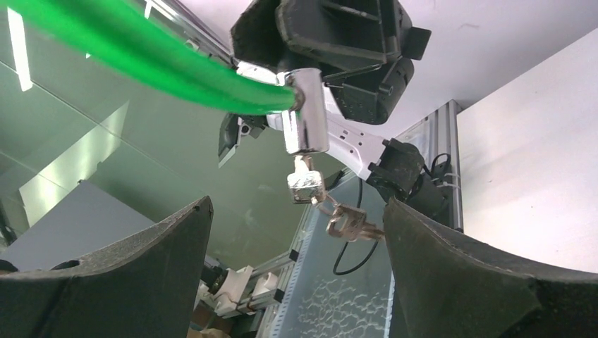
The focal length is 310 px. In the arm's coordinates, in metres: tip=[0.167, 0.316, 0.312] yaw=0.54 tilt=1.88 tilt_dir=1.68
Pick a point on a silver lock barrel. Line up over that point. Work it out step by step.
Silver lock barrel: at (306, 117)
Spot straight below the gripper: (298, 203)
Offset right in the image ≈ 0.035 m
Offset up in the image ≈ 0.006 m
Image right, in the arm's axes = (cos(yaw), sin(yaw)) = (cos(0.54), sin(0.54)) = (0.858, 0.514)
Image up, in the arm's axes = (-sin(yaw), cos(yaw)) = (-0.514, 0.858)
Move = offset right * image right + offset up * image up = 0.035 * (0.858, 0.514) + 0.006 * (-0.514, 0.858) = (0.027, 0.023) m
Target = tip + move = (0.167, 0.316) + (0.027, 0.023) = (0.194, 0.339) m
Distance to move = sqrt(0.027^2 + 0.023^2) = 0.035 m
Already lined up (within 0.02 m)? 0.035 >= 0.02, so no
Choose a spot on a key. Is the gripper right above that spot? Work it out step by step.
Key: at (304, 184)
Spot straight below the gripper: (298, 203)
Offset right in the image ≈ 0.009 m
Offset up in the image ≈ 0.002 m
Image right, in the arm's axes = (cos(yaw), sin(yaw)) = (cos(0.54), sin(0.54)) = (0.858, 0.514)
Image up, in the arm's axes = (-sin(yaw), cos(yaw)) = (-0.514, 0.858)
Move = offset right * image right + offset up * image up = 0.009 * (0.858, 0.514) + 0.002 * (-0.514, 0.858) = (0.007, 0.006) m
Target = tip + move = (0.167, 0.316) + (0.007, 0.006) = (0.174, 0.322) m
Distance to move = sqrt(0.007^2 + 0.006^2) = 0.009 m
Lined up (within 0.02 m)? 0.009 < 0.02, so yes
